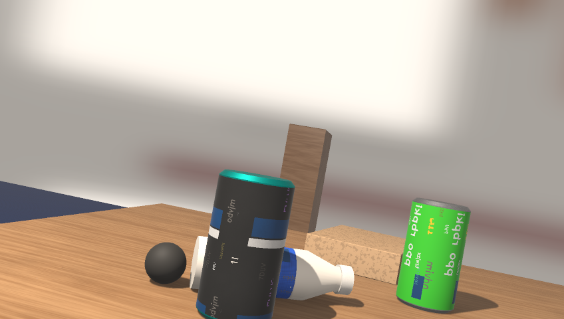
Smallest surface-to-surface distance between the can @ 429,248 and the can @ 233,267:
0.20 m
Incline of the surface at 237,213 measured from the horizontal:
90 deg
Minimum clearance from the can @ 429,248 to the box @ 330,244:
0.05 m
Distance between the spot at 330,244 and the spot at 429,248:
0.17 m
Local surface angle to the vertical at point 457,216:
0 deg
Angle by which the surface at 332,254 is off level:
90 deg
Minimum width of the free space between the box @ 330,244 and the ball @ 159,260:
0.25 m
